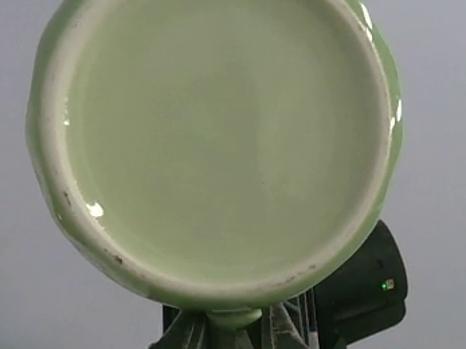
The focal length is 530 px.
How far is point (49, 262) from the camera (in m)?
0.697
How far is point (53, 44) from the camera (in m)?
0.100
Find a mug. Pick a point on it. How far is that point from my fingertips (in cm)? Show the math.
Where the fingertips would meet: pixel (237, 310), depth: about 14.9 cm
Mug: pixel (212, 113), depth: about 10.7 cm
Ahead = object depth - fingertip depth = 10.7 - 14.9 = -4.2 cm
Right of the fingertips: about -0.3 cm
Down from the fingertips: about -4.5 cm
Straight-line distance = sqrt(ahead^2 + right^2 + down^2) = sqrt((-4.2)^2 + (-0.3)^2 + (-4.5)^2) = 6.2 cm
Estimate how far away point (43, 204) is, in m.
0.674
